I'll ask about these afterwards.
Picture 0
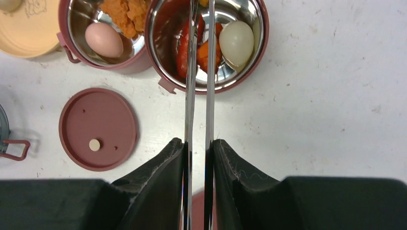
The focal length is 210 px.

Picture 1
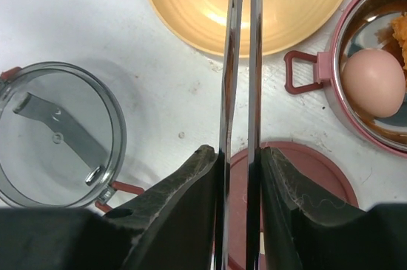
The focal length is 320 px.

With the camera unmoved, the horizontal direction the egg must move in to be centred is left.
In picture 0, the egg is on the left.
